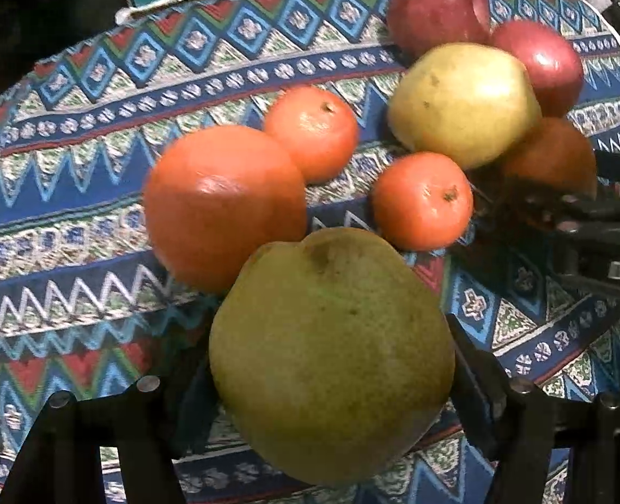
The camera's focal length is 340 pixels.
the surface at (283,219) depth (from camera) - 4.7 in.
measured distance the surface at (476,362) to the surface at (283,219) - 3.1 in.
farther from camera (the surface at (241,168) vs the surface at (585,60)) - The surface at (585,60).
sensor-to-surface at (86,156) distance - 6.2 in.
viewer distance to the surface at (476,362) - 3.2 in.
depth reading for the surface at (477,357) - 3.2 in.
